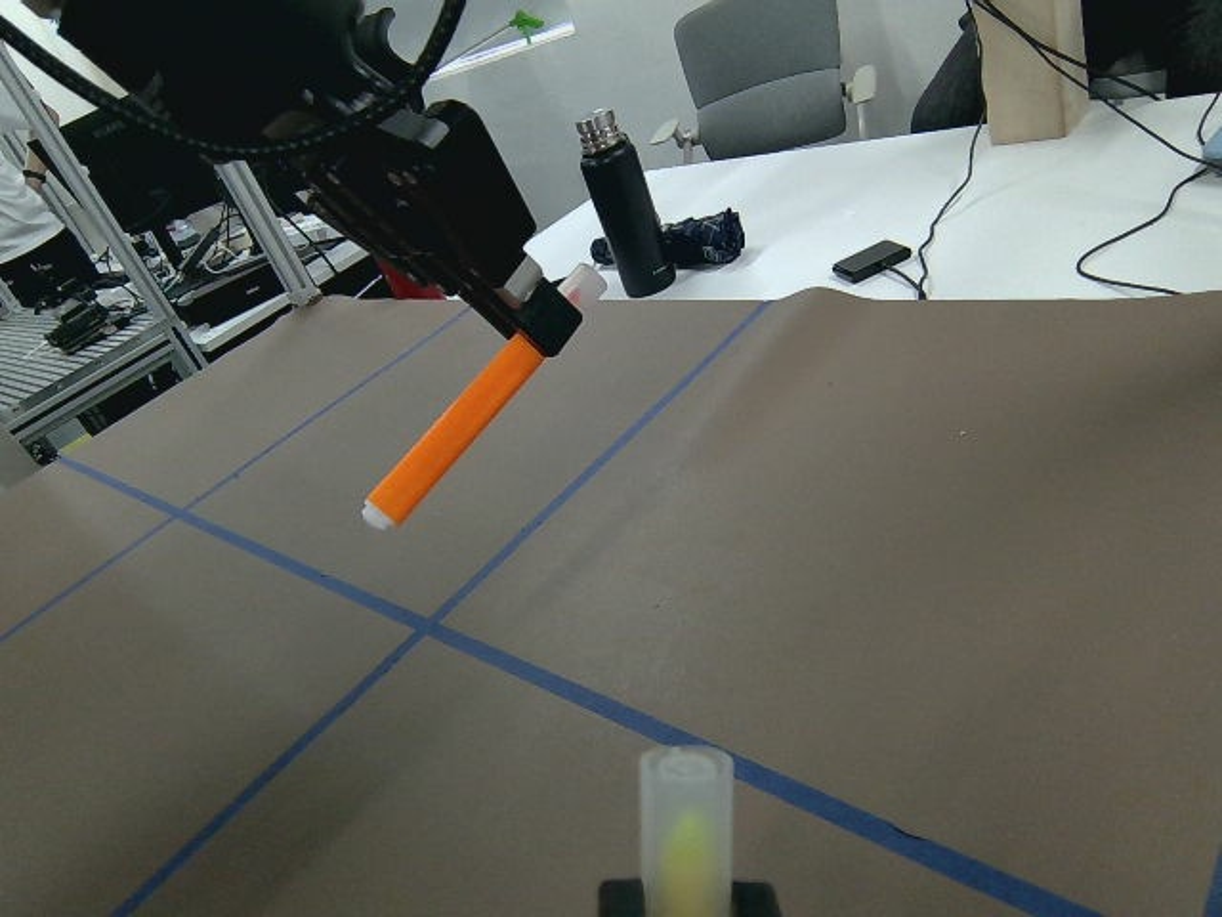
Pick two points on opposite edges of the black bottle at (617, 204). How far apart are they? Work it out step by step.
Actual size ≈ 6.6 cm
Endpoints: (597, 211), (648, 194)
Size in the image = √((648 − 597)² + (211 − 194)²) = 54 px
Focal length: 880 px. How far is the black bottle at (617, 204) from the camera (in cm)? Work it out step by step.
Depth = focal length × actual size ÷ size in the image = 880 × 6.6 ÷ 54 = 107.6 cm
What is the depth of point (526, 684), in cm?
46.3
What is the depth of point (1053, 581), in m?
0.399
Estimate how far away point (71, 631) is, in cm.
69.8
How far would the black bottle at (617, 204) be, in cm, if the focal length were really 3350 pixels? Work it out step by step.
Depth = focal length × actual size ÷ size in the image = 3350 × 6.6 ÷ 54 = 409.4 cm
